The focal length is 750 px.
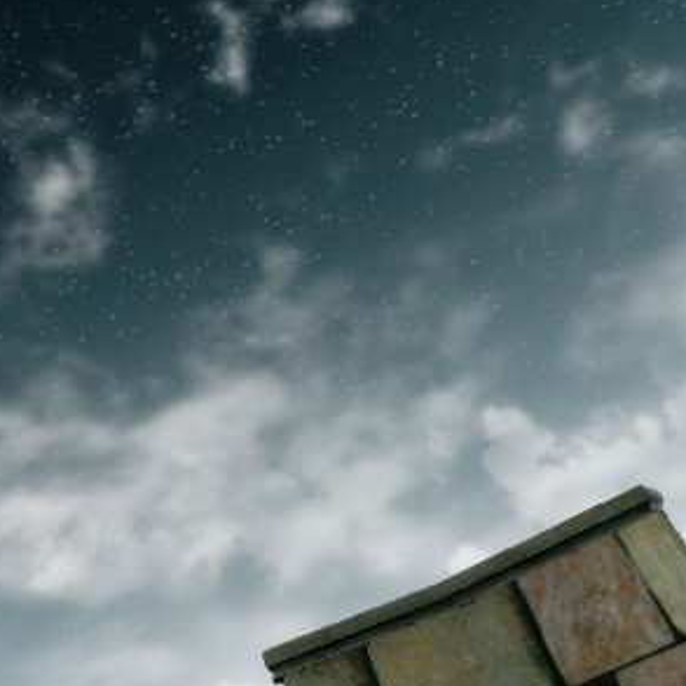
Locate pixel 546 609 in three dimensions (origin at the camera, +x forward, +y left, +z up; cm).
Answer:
(455, -106, -143)

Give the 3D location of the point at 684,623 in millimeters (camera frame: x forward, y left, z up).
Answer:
(4300, -1671, -1387)

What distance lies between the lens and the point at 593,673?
4358mm

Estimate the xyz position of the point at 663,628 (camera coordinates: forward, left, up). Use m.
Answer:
(4.33, -1.58, -1.42)

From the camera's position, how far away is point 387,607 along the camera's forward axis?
470 centimetres

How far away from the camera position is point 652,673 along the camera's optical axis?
4.27 m

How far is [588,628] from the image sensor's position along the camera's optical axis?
4442 mm

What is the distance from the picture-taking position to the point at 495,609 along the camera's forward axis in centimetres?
465

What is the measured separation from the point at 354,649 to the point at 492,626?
2.62 ft

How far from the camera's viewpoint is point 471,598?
471cm

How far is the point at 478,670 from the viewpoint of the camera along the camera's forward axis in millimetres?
4553

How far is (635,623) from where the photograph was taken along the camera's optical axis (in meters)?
4.38

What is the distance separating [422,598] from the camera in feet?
15.5
